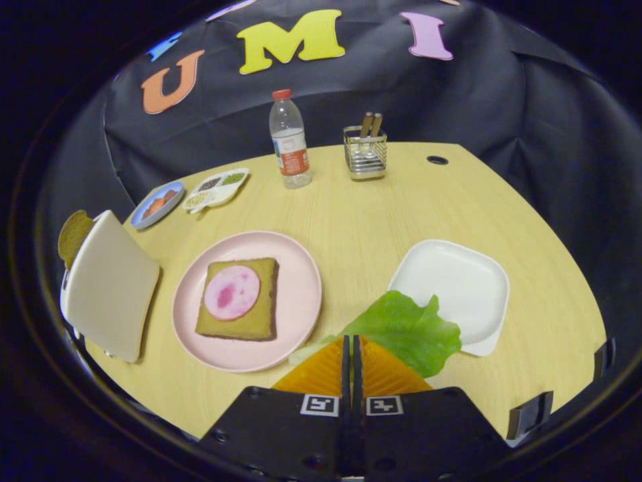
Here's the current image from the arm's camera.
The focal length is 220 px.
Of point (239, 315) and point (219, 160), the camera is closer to point (239, 315).
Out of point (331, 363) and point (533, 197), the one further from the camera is point (533, 197).
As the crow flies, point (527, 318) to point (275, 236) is 36 cm.
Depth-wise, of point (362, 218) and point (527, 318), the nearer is point (527, 318).
